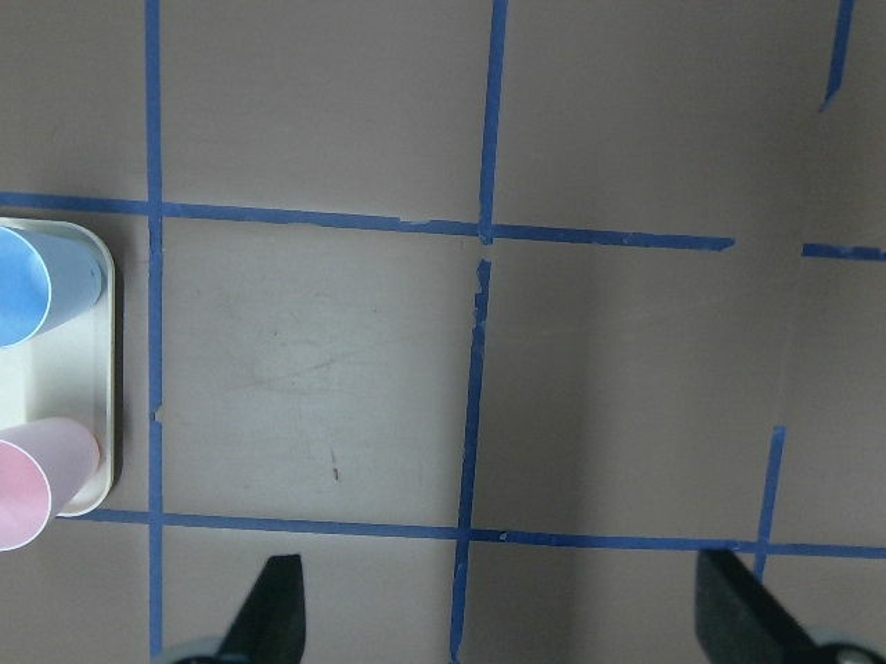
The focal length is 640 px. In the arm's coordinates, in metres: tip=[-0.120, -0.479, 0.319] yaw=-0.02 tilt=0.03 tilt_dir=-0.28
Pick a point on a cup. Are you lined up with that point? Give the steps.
Cup: pixel (47, 455)
Spot straight below the gripper: (454, 358)
Error right in the image: about -0.269 m
Error up in the image: about -0.047 m
Image right, in the arm's axes = (cos(yaw), sin(yaw)) = (cos(-0.02), sin(-0.02)) = (1.000, -0.020)
Image up, in the arm's axes = (-sin(yaw), cos(yaw)) = (0.020, 1.000)
Move = error right * image right + error up * image up = -0.269 * (1.000, -0.020) + (-0.047) * (0.020, 1.000) = (-0.270, -0.042) m
New position = tip + move = (-0.120, -0.479) + (-0.270, -0.042) = (-0.390, -0.521) m
Distance to move = sqrt((-0.270)^2 + (-0.042)^2) = 0.273 m
Lined up (within 0.02 m)? 0.273 >= 0.02, so no
